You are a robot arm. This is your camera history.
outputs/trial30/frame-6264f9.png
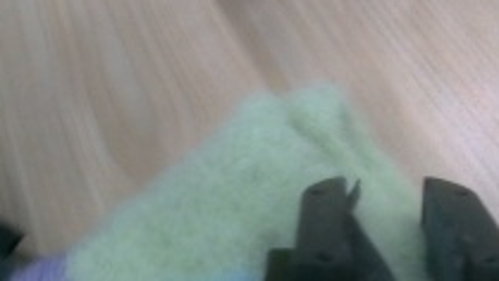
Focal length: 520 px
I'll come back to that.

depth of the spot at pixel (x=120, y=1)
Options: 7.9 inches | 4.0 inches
7.9 inches
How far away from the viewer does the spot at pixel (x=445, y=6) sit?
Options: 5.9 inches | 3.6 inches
5.9 inches
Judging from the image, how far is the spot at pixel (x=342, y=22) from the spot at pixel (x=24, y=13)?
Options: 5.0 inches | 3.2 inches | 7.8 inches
5.0 inches
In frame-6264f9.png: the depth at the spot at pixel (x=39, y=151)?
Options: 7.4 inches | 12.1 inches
7.4 inches
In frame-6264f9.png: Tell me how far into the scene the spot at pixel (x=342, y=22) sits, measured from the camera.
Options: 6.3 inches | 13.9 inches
6.3 inches
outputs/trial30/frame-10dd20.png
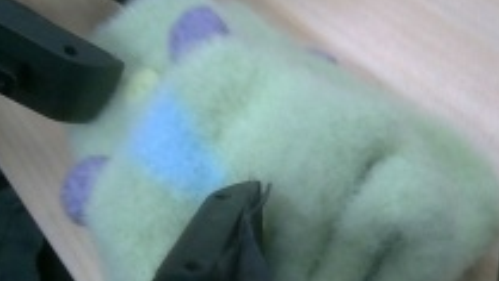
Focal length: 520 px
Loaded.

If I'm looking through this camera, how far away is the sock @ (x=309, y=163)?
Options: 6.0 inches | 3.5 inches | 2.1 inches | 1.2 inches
3.5 inches
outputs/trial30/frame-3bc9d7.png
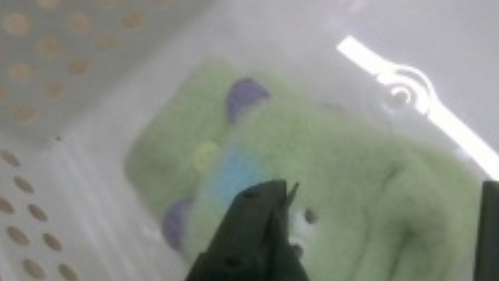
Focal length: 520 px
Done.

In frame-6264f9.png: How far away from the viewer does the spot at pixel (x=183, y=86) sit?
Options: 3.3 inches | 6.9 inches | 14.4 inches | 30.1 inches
6.9 inches
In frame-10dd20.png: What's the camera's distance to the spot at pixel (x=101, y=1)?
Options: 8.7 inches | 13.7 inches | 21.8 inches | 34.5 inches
8.7 inches
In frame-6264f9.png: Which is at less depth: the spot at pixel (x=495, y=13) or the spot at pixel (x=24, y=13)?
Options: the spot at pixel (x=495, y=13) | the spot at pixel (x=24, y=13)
the spot at pixel (x=495, y=13)
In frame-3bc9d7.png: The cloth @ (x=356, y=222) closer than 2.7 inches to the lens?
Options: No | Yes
No
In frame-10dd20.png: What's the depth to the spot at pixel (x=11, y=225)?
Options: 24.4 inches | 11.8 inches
11.8 inches
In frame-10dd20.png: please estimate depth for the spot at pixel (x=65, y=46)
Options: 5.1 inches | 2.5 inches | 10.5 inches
5.1 inches
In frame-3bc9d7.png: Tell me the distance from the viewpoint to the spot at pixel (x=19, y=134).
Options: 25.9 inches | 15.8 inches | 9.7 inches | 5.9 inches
9.7 inches
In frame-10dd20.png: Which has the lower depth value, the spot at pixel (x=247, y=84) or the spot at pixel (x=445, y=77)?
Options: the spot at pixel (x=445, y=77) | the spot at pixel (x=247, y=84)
the spot at pixel (x=247, y=84)
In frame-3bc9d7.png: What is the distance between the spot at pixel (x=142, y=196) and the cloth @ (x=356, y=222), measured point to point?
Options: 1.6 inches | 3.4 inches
3.4 inches
